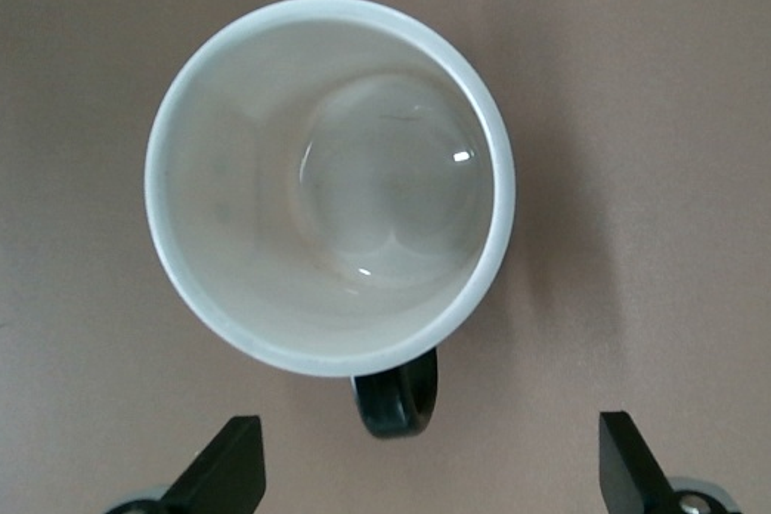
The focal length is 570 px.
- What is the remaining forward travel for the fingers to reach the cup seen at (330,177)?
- Around 7.2 cm to go.
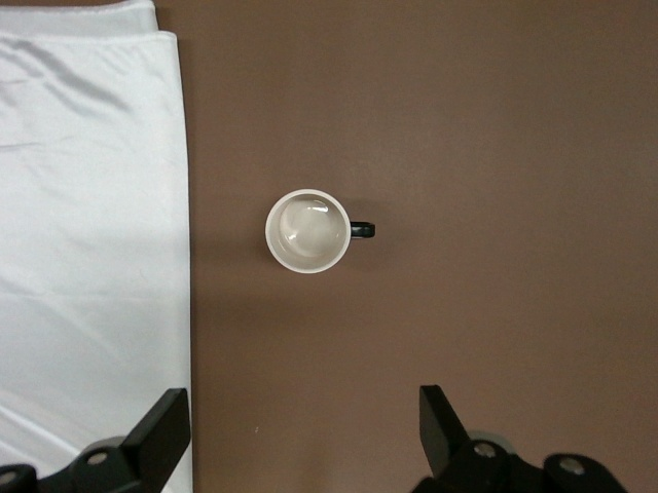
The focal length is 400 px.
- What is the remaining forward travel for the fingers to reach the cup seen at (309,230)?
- Around 36.9 cm to go.
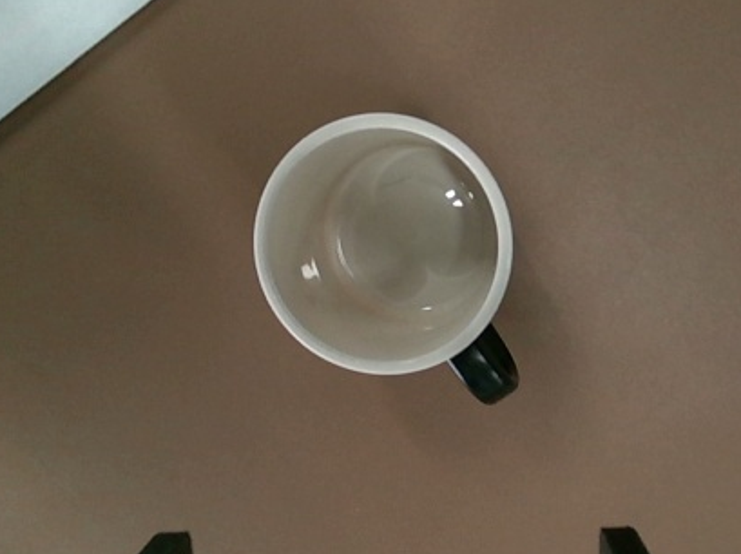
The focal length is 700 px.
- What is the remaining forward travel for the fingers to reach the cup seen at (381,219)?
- Around 18.2 cm to go.
